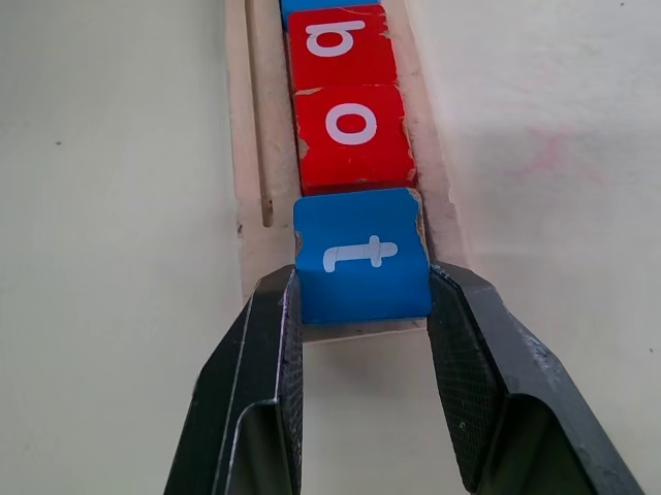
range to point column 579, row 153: 123 mm.
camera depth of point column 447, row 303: 80 mm.
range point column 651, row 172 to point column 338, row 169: 95 mm.
